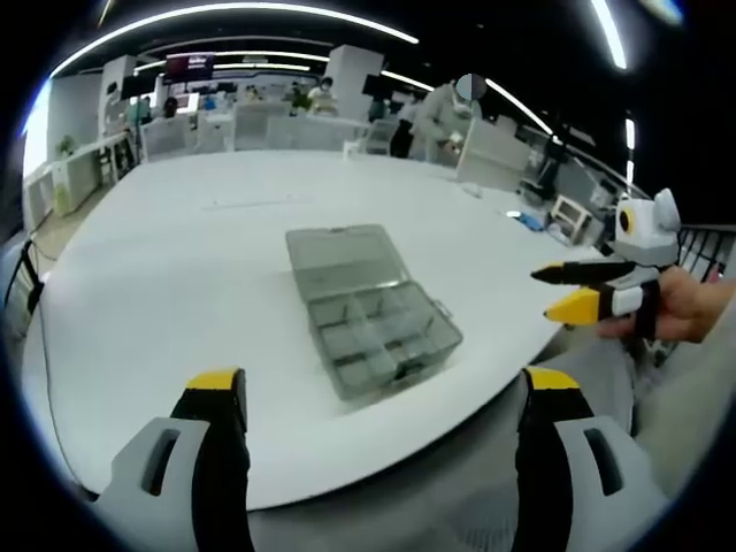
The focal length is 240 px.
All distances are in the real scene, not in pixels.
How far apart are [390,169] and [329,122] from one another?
1.410 ft

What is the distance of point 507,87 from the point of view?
3274 mm

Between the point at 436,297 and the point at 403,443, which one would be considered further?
the point at 436,297

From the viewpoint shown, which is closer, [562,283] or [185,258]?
[562,283]

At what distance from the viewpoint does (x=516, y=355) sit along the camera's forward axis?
337 mm

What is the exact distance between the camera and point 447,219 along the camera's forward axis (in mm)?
724

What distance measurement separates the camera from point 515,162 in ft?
4.298

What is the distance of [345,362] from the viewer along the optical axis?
274mm

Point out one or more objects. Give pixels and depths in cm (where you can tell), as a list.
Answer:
- clear grey compartment box (380, 334)
- white table (173, 265): 31.1 cm

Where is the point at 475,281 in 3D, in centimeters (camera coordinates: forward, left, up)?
(48.4, -20.2, -2.9)

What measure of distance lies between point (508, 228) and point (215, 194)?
98.7 cm

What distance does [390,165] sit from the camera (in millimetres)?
1141

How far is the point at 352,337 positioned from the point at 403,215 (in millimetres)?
430

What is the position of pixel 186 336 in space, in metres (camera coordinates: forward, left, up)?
(0.231, 0.245, -0.088)

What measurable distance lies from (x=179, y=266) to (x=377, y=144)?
295.7cm

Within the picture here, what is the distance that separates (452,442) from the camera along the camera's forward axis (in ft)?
0.721

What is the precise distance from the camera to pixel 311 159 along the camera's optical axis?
0.948m

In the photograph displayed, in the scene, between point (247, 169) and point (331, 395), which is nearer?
point (331, 395)
